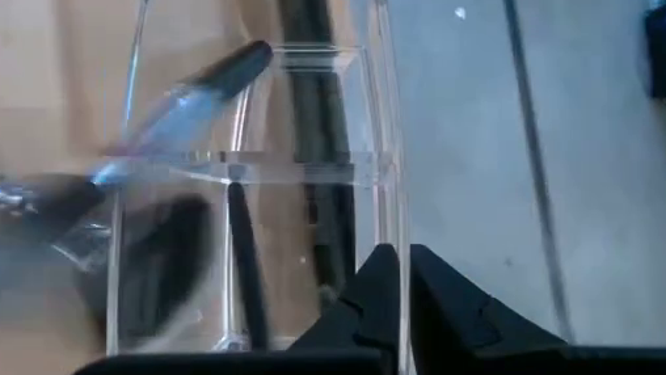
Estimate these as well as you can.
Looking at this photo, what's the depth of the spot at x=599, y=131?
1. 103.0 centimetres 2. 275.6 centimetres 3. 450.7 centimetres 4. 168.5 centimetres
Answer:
4.
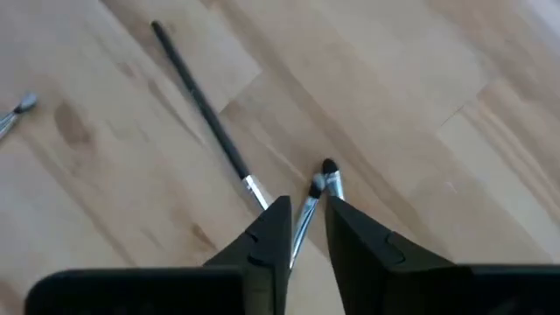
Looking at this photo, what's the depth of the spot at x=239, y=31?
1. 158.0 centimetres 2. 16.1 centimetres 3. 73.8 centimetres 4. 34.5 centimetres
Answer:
2.
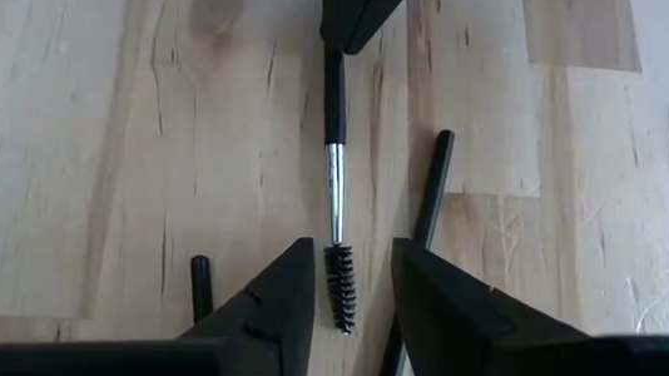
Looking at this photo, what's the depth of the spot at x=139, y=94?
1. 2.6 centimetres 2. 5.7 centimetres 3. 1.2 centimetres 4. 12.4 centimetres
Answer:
4.
